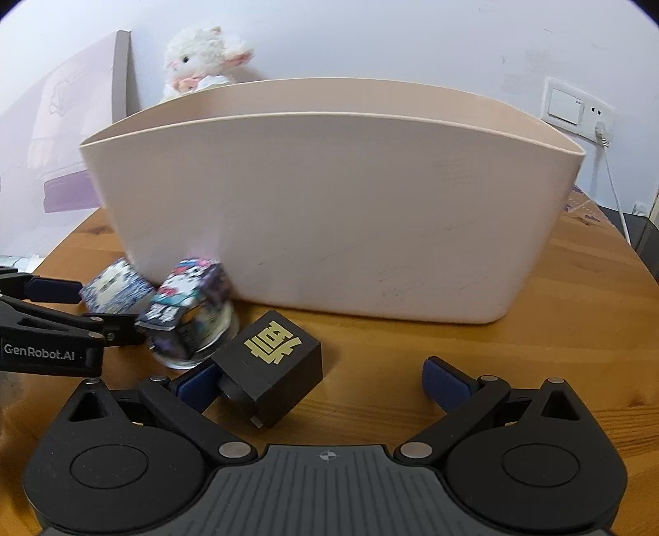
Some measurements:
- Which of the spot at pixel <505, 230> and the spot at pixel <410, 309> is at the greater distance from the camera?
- The spot at pixel <410, 309>.
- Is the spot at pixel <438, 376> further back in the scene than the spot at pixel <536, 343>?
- No.
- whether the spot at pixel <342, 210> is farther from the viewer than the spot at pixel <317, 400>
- No.
